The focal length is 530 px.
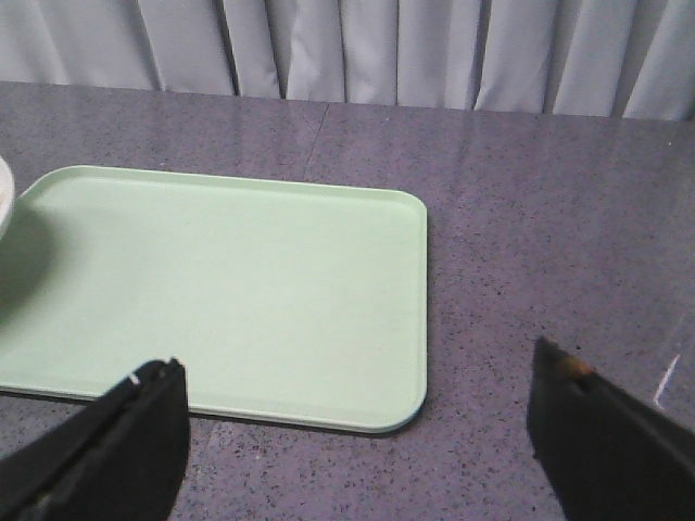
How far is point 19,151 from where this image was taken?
1.964ft

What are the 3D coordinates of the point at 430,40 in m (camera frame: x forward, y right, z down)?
(0.669, 0.108, -0.258)

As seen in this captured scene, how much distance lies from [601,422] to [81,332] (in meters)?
0.37

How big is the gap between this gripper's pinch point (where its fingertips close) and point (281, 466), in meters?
0.21

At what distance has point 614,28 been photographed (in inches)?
24.60

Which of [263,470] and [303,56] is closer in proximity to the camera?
[263,470]

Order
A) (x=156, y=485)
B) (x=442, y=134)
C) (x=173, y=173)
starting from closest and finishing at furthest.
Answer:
(x=156, y=485) → (x=173, y=173) → (x=442, y=134)

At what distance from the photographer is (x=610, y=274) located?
1.450ft

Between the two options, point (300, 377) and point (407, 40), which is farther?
point (407, 40)

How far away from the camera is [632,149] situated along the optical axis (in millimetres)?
619

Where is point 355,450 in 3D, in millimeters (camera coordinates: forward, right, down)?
(312, 7, 118)

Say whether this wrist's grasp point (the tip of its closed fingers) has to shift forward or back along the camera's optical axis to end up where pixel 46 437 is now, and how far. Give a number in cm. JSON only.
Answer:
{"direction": "back", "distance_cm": 3.4}

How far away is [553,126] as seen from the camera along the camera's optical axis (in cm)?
66.8

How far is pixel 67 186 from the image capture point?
53.3 cm

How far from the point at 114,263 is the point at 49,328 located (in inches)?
2.89

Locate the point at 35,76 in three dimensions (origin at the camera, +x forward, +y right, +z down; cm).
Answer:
(76.1, -43.6, -24.2)

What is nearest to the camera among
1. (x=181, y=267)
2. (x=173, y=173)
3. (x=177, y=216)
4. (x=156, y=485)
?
(x=156, y=485)

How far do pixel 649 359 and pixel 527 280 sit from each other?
0.10 meters

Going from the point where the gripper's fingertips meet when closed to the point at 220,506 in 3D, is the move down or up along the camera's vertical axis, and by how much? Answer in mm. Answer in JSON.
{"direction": "down", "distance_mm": 105}

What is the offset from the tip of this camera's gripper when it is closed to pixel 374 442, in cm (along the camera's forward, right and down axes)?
(19.9, 1.5, 8.2)

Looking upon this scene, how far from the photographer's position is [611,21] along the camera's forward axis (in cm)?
62.0

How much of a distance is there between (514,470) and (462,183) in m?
0.32

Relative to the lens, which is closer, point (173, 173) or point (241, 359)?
point (241, 359)

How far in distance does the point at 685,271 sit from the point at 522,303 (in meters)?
0.15

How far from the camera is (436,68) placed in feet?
2.27

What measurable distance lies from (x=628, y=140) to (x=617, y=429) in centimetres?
64.6

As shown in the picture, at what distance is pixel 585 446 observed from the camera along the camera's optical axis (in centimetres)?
9.1
